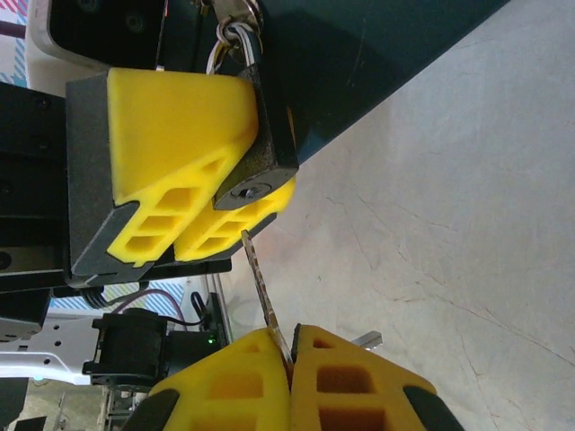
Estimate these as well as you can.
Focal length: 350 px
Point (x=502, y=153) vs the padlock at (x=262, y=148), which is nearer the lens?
The padlock at (x=262, y=148)
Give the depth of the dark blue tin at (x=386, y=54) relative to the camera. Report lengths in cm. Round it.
8 cm
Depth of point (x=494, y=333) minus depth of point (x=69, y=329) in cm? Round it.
-24 cm
